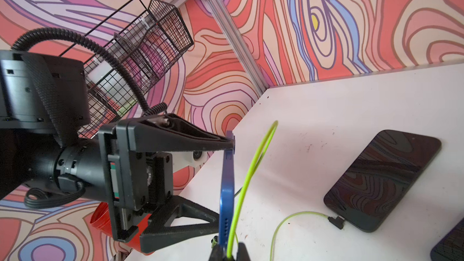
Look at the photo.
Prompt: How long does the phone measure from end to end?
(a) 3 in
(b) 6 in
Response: b

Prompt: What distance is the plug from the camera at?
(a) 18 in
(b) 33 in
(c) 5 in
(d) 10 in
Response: d

